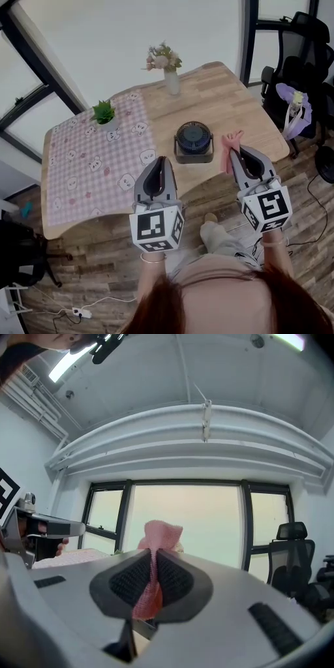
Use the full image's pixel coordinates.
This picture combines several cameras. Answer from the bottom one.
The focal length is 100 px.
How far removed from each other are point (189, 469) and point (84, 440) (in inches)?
54.29

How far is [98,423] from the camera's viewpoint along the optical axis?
5.648 ft

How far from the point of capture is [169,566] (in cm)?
8.0

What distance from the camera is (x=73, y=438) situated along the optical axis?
65.31 inches

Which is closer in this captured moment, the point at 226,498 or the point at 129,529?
the point at 226,498

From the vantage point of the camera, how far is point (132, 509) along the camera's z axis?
57.41 inches

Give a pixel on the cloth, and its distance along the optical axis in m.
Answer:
[163,535], 0.110 m

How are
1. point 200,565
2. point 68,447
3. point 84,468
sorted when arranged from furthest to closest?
point 84,468 → point 68,447 → point 200,565

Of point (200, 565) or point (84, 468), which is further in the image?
point (84, 468)

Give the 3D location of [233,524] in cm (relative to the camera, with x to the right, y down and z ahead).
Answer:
(84.2, 28.7, 113.3)

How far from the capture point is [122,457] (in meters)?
1.31

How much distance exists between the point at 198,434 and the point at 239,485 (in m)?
0.87

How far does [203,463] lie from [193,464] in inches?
4.44

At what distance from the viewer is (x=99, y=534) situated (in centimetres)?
135.0

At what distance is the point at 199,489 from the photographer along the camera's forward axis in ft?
4.40

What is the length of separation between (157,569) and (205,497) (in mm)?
1316

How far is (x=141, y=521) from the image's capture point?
1.38 m

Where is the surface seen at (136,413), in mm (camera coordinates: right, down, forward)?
(-259, -821, 714)
